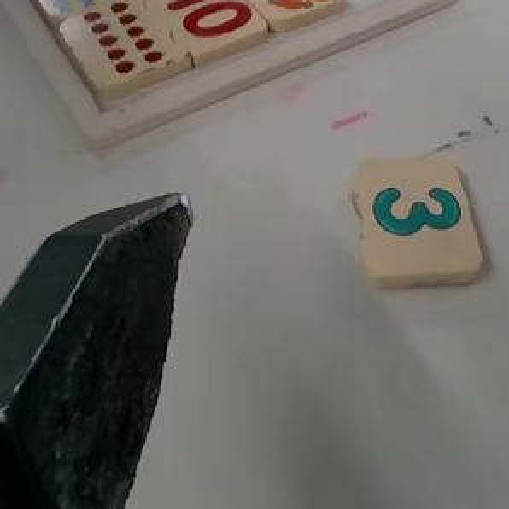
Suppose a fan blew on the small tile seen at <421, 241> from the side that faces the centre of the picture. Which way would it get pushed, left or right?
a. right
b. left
a
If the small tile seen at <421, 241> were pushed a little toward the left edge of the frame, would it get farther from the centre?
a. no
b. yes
a
